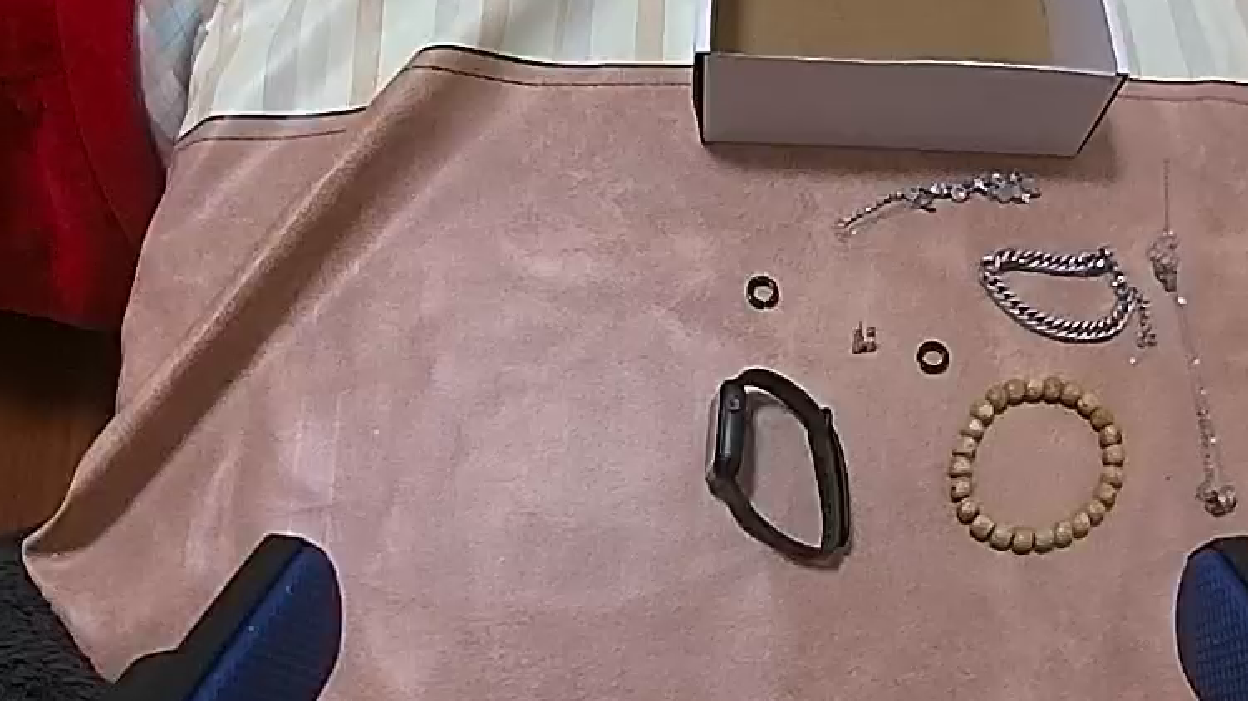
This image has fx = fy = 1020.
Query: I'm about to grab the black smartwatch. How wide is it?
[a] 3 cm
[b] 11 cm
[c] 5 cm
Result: [c] 5 cm
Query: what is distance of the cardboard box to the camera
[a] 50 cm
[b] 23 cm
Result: [a] 50 cm
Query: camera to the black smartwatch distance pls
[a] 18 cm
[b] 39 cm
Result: [b] 39 cm
